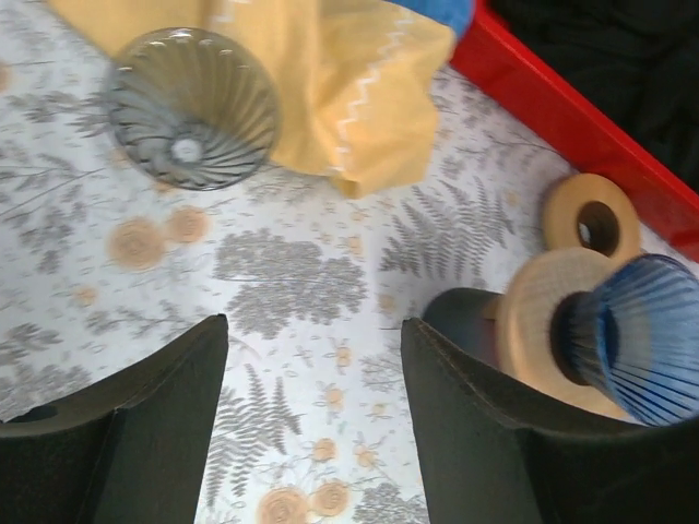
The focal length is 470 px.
- the spot at pixel (34, 171) camera range: 32.7 cm.
- farther one between the spot at pixel (135, 432) and the spot at pixel (114, 320): The spot at pixel (114, 320).
- the spot at pixel (656, 349) distance to camera: 30.2 cm.
- distance between the spot at pixel (114, 320) and the spot at pixel (488, 68): 40.0 cm.
- the spot at pixel (264, 126) observed depth: 32.0 cm.
- nearer the camera, the spot at pixel (650, 321) or the spot at pixel (488, 68): The spot at pixel (650, 321).
